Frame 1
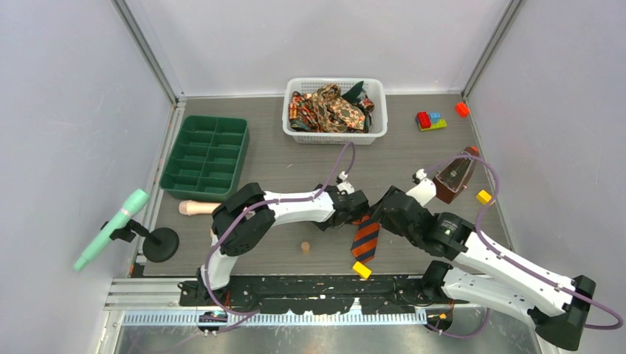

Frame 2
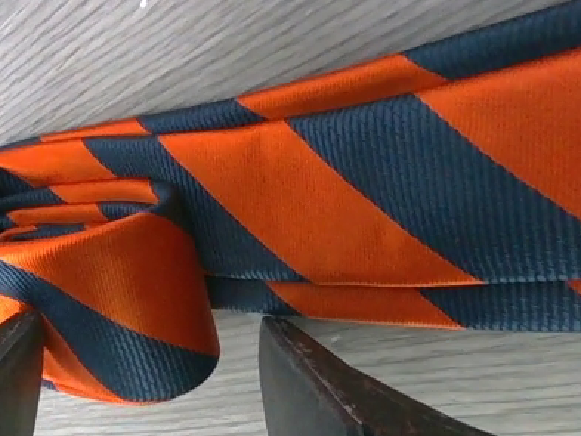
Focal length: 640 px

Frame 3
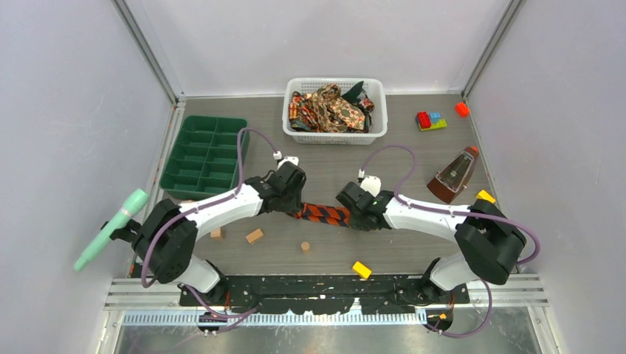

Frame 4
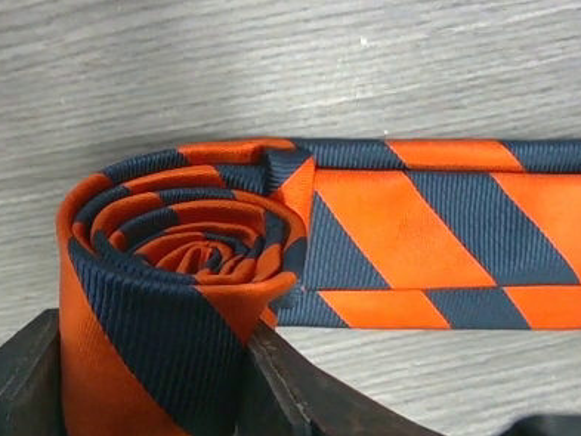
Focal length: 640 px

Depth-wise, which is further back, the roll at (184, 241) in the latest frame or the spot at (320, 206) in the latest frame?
The spot at (320, 206) in the latest frame.
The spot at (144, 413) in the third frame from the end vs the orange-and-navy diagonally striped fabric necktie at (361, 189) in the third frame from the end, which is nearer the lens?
The orange-and-navy diagonally striped fabric necktie at (361, 189) in the third frame from the end.
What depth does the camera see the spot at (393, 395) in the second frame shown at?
Roughly 0.099 metres.
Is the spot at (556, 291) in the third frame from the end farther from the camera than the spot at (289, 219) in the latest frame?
No.
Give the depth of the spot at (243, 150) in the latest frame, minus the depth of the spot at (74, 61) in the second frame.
0.026 metres.
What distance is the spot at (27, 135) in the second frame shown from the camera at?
Roughly 0.164 metres.
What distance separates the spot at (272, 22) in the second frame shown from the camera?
Roughly 0.126 metres.
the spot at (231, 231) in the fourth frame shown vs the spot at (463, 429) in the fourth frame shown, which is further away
The spot at (463, 429) in the fourth frame shown.
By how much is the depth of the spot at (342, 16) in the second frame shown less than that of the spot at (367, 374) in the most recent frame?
0.093 metres.
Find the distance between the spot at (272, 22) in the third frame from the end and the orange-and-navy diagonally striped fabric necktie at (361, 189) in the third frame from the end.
Roughly 0.036 metres.
